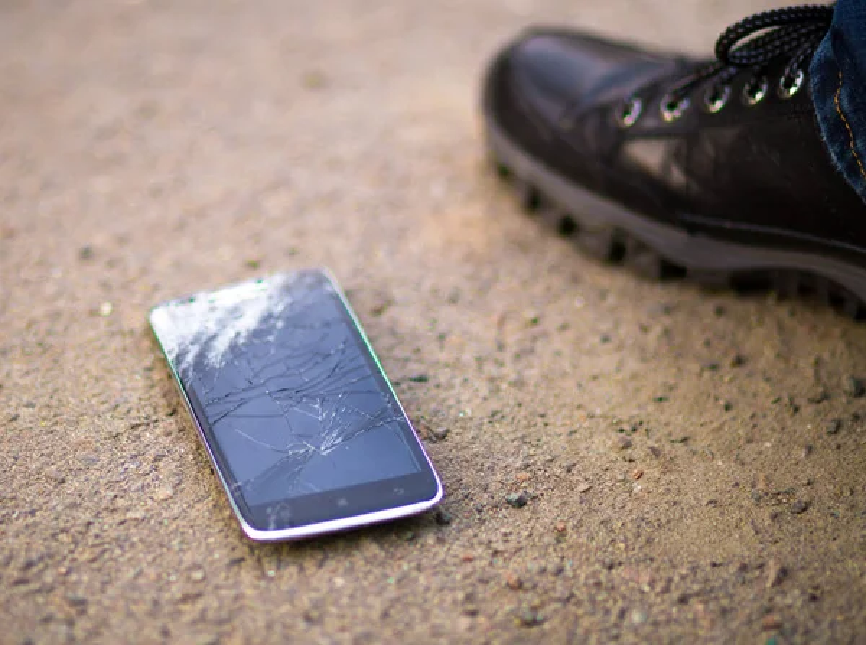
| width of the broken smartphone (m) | 0.071 |
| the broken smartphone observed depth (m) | 0.511 |
